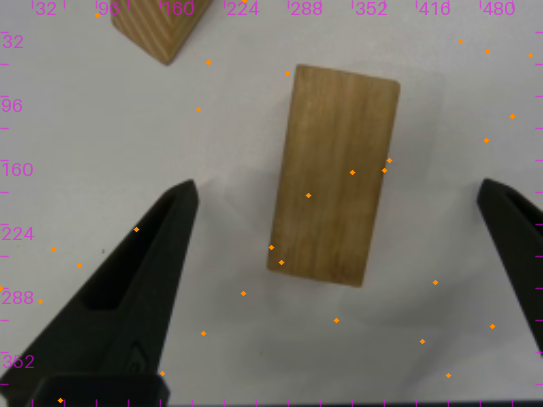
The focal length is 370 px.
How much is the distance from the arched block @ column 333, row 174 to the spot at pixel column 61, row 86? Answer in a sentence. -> Between the arched block @ column 333, row 174 and the spot at pixel column 61, row 86, the distance is 10.8 centimetres.
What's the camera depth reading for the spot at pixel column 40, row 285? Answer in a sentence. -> The spot at pixel column 40, row 285 sits 16.0 centimetres from the camera.
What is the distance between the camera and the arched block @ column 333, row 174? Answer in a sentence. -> Measured from the camera, the arched block @ column 333, row 174 is 10.3 centimetres away.
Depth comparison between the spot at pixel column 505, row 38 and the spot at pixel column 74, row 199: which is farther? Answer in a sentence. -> Comparing the spot at pixel column 505, row 38 with the spot at pixel column 74, row 199, the object at greater depth is the spot at pixel column 74, row 199.
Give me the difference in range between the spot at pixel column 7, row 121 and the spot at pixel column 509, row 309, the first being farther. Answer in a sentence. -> Compared with the spot at pixel column 509, row 309, the spot at pixel column 7, row 121 is farther from the lens by 2.2 centimetres.
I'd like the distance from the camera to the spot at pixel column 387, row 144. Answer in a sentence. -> From the viewpoint of this photo, the spot at pixel column 387, row 144 is 9.9 centimetres away.
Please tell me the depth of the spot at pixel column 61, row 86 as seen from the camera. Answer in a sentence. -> The depth at the spot at pixel column 61, row 86 is 14.5 centimetres.
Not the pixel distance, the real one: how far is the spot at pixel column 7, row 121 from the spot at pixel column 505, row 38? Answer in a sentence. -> The distance of the spot at pixel column 7, row 121 from the spot at pixel column 505, row 38 is about 18.1 centimetres.
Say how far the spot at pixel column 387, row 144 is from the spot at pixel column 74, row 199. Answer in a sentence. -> The spot at pixel column 387, row 144 and the spot at pixel column 74, row 199 sit about 11.9 centimetres from each other.
